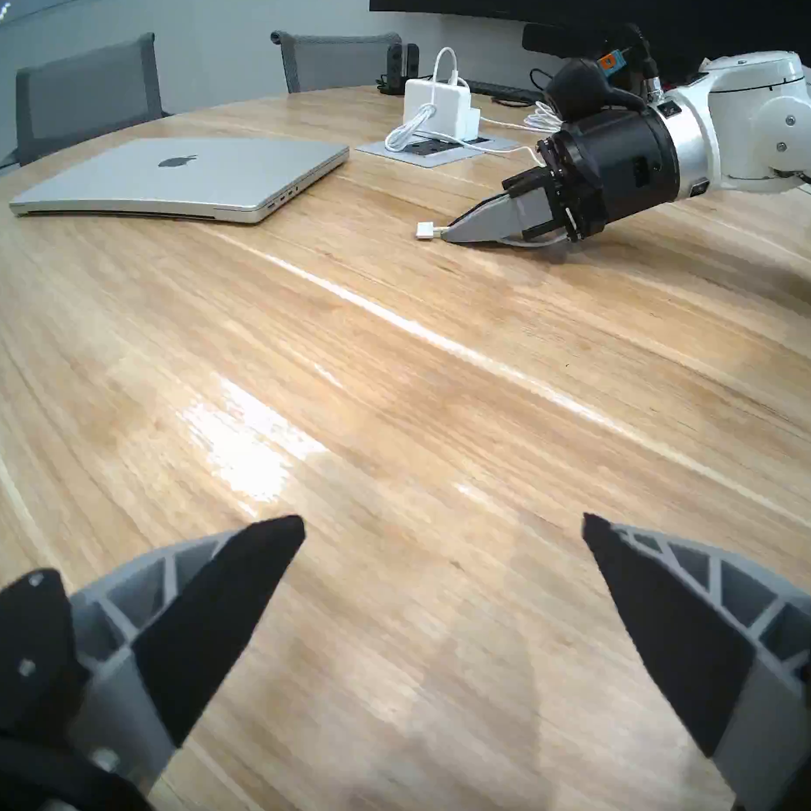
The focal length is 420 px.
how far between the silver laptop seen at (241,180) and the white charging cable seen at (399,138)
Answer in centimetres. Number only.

23

